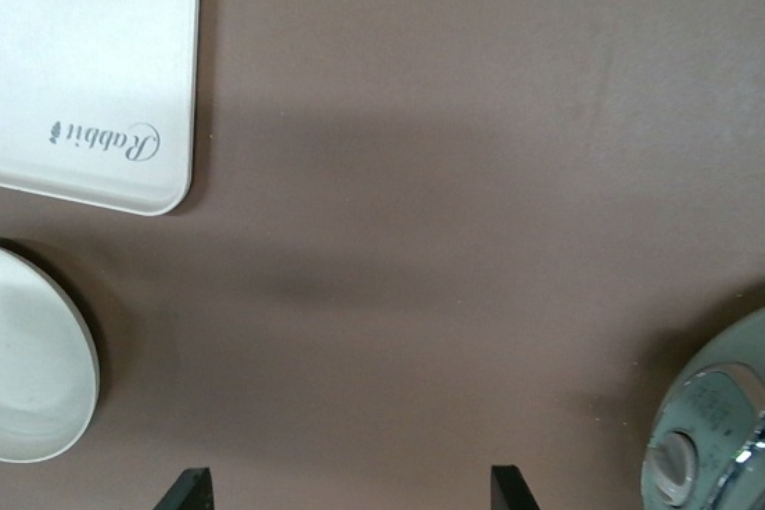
Seen from the wrist camera, the tray at (65, 63) sits off the gripper axis vertically, at 19.0 cm up.
Aligning the TCP with the tray at (65, 63) requires a shift to the left.
From the viewpoint of this photo, the tray at (65, 63) is 36.9 cm away.
